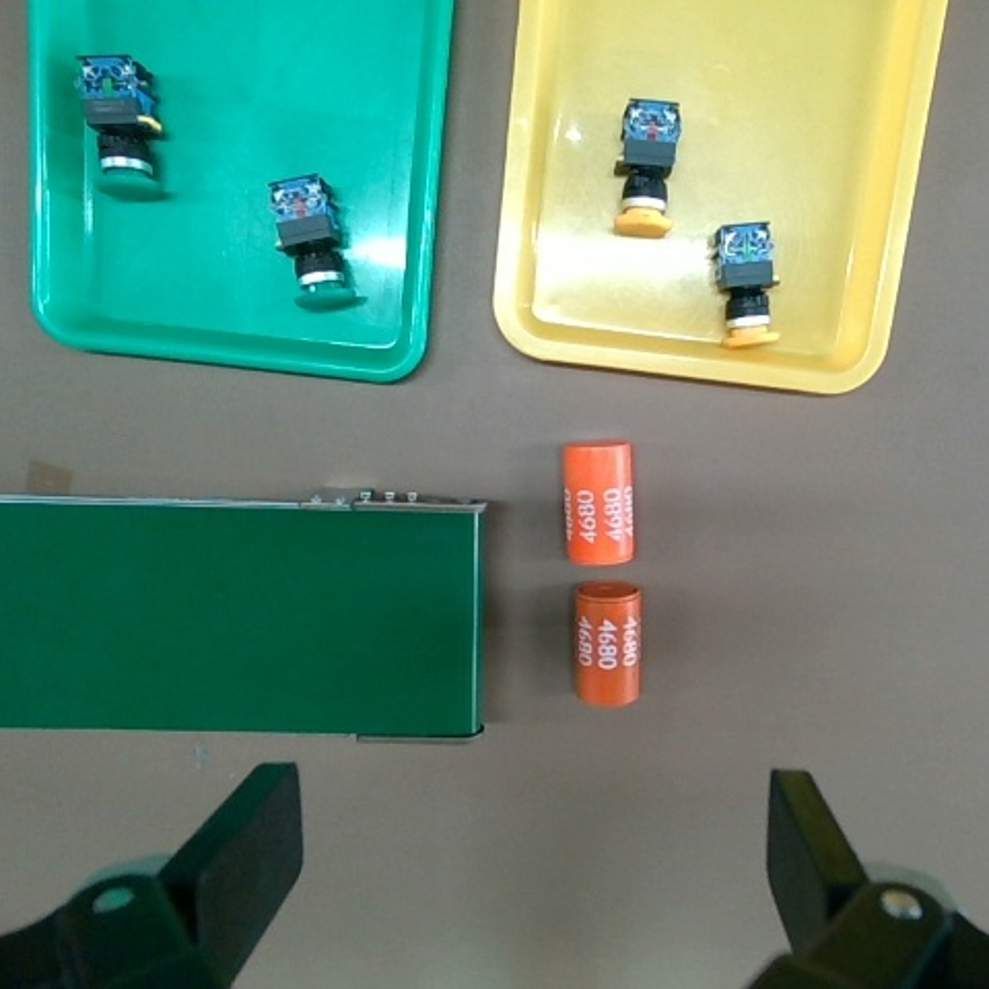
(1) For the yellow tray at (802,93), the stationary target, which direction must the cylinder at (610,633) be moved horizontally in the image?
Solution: Right.
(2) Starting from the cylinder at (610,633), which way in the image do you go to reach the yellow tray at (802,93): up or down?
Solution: Up.
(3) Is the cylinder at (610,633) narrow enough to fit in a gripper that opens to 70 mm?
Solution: Yes.
